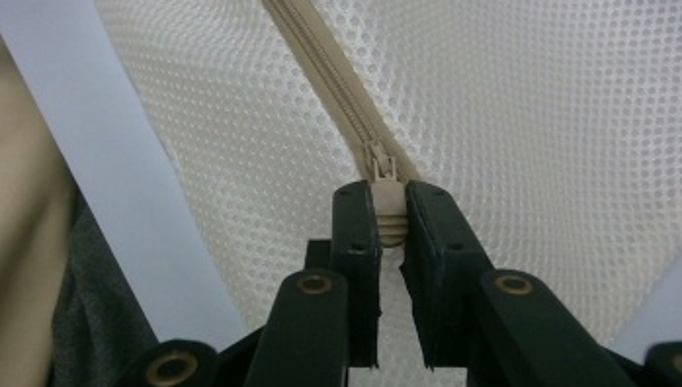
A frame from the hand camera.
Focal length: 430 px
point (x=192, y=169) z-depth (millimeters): 148
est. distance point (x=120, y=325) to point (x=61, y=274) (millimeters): 38
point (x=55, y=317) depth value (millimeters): 196
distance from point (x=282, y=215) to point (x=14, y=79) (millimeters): 187
